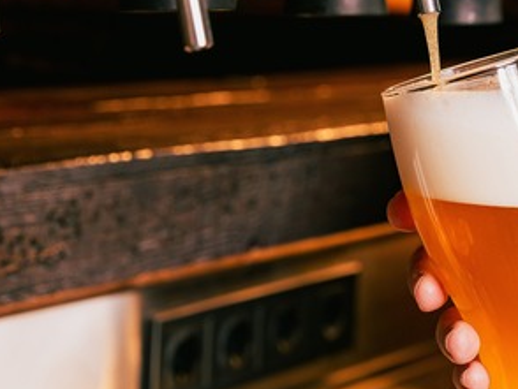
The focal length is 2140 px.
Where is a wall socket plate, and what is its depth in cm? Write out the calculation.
Position in the image: (245, 335)
Opposite edges: (141, 372), (356, 294)
Size in pixels = sqrt((356 - 141)^2 + (372 - 294)^2) = 229 px
Real size ≈ 12.3 cm
Distance from the camera = focal length * real size / size in pixels = 2140 * 12.3 / 229 = 114.9 cm
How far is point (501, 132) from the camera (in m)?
0.801
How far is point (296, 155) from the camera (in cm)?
118.2
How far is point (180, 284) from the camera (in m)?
1.107
